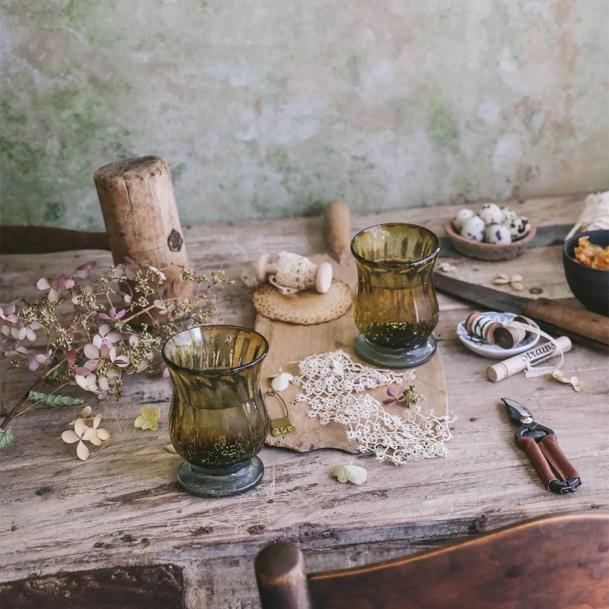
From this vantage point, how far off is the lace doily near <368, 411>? Roughly 89.8 centimeters.
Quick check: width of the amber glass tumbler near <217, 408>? Close to 7.5 centimeters.
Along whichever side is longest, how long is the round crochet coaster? I'd guess 10.1 centimeters.
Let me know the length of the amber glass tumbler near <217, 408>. I'd say 13.7 centimeters.
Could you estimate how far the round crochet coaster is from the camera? 107.1 centimeters from the camera.
